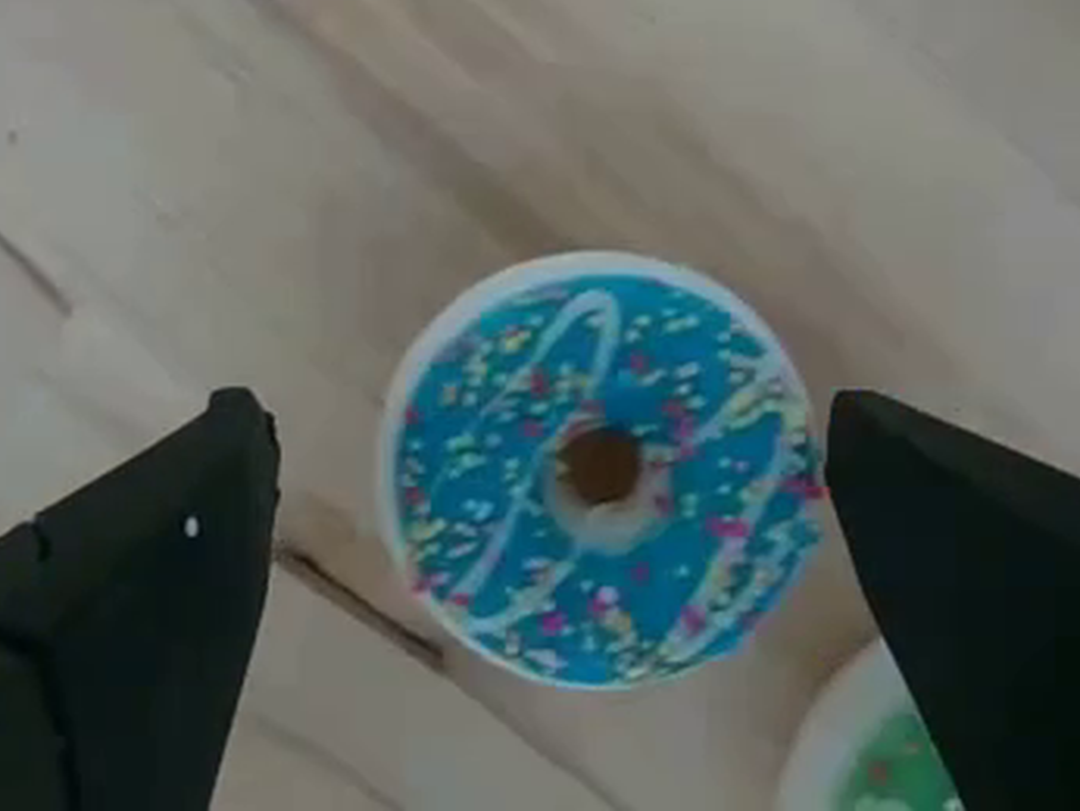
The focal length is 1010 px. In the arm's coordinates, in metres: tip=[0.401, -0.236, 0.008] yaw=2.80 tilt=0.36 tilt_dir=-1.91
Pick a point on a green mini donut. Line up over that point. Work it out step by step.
Green mini donut: at (881, 768)
Where the gripper would land: (546, 432)
Gap right in the image ~ 0.039 m
Gap up in the image ~ -0.039 m
Image right, in the arm's axes = (cos(yaw), sin(yaw)) = (cos(2.80), sin(2.80)) = (-0.942, 0.335)
Image up, in the arm's axes = (-sin(yaw), cos(yaw)) = (-0.335, -0.942)
Move = gap right * image right + gap up * image up = 0.039 * (-0.942, 0.335) + (-0.039) * (-0.335, -0.942) = (-0.024, 0.050) m
Goal = tip + move = (0.401, -0.236) + (-0.024, 0.050) = (0.377, -0.186) m
Length of the move = sqrt((-0.024)**2 + 0.050**2) = 0.055 m
Lined up before the move (within 0.02 m)? 0.055 >= 0.02, so no
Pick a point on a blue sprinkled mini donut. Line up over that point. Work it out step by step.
Blue sprinkled mini donut: at (600, 469)
Where the gripper would land: (546, 432)
Gap right in the image ~ 0.005 m
Gap up in the image ~ -0.002 m
Image right, in the arm's axes = (cos(yaw), sin(yaw)) = (cos(2.80), sin(2.80)) = (-0.942, 0.335)
Image up, in the arm's axes = (-sin(yaw), cos(yaw)) = (-0.335, -0.942)
Move = gap right * image right + gap up * image up = 0.005 * (-0.942, 0.335) + (-0.002) * (-0.335, -0.942) = (-0.004, 0.004) m
Goal = tip + move = (0.401, -0.236) + (-0.004, 0.004) = (0.397, -0.232) m
Length of the move = sqrt((-0.004)**2 + 0.004**2) = 0.006 m
Lined up before the move (within 0.02 m)? 0.006 < 0.02, so yes
